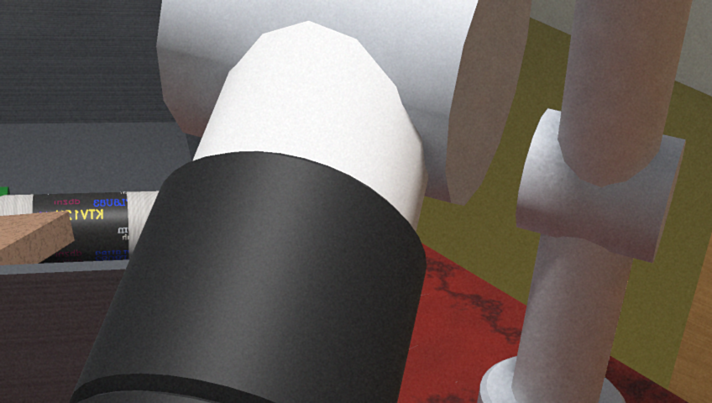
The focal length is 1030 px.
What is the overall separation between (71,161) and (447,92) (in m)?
0.845

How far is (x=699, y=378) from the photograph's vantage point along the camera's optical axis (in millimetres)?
1462

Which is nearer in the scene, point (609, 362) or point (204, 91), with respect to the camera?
point (204, 91)

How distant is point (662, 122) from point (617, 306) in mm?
132

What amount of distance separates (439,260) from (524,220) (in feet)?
1.002

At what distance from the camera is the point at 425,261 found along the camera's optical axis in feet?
0.817

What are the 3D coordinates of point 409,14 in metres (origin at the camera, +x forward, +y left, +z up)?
(0.256, -0.013, 0.046)

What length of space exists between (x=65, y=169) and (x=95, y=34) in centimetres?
15.8

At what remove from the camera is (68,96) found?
3.642 ft

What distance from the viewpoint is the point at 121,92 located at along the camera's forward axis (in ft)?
3.680

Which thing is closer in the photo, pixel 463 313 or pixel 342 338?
pixel 342 338

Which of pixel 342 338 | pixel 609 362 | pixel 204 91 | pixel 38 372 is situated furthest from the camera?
pixel 609 362

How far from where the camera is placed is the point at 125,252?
84.7 cm

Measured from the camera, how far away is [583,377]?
66.9cm

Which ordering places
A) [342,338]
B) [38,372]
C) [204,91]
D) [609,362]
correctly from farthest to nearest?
1. [609,362]
2. [38,372]
3. [204,91]
4. [342,338]

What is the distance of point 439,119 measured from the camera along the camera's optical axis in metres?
0.256

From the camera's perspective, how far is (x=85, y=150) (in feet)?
3.495

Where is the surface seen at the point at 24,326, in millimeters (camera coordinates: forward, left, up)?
(553, 178, -67)

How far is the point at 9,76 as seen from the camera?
1.085m

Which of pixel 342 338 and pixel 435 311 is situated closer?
pixel 342 338

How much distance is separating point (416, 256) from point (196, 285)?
56mm

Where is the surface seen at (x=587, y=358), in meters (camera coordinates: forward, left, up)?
(0.662, -0.149, -0.101)

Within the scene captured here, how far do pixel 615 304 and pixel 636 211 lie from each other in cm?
8.1
